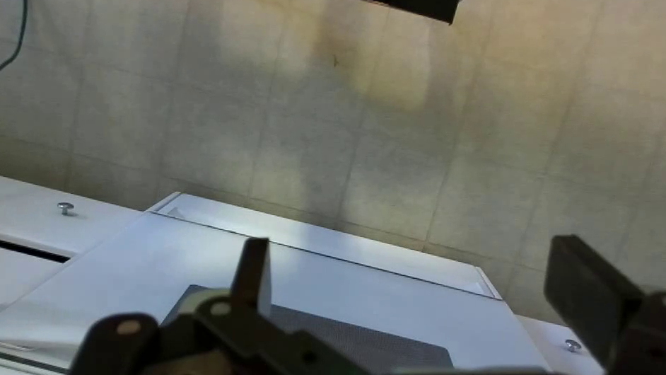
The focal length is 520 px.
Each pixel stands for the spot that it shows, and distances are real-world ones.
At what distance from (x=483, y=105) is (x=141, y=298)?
35.30 inches

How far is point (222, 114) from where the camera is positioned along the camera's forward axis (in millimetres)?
1256

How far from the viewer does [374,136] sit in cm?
125.9

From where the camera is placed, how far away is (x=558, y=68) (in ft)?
4.003

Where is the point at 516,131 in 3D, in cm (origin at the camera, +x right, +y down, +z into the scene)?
(43.5, -13.2, 124.9)

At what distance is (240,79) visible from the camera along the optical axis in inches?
48.85

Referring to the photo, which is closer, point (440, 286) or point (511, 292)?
point (440, 286)

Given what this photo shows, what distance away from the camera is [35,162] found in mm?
1281

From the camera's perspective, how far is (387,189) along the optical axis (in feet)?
4.207

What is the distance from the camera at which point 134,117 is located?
1.260 meters

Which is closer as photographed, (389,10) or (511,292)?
(389,10)

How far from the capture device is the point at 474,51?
1216 mm

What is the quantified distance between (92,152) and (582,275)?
1.321 m

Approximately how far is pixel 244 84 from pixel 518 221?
0.747 meters

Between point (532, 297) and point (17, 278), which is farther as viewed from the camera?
point (532, 297)

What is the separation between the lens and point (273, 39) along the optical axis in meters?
1.222

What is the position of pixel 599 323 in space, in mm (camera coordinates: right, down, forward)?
(67, 34, 133)

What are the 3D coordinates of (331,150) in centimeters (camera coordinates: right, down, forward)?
(-0.5, -9.1, 126.7)

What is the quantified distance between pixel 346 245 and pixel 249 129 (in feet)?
1.237

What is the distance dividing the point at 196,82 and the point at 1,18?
49.3cm

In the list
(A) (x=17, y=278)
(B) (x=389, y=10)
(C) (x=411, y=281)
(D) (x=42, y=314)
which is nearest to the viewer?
(D) (x=42, y=314)

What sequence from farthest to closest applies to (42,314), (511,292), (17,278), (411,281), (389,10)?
(511,292) > (389,10) > (411,281) > (17,278) > (42,314)

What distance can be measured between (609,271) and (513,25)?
3.904 ft
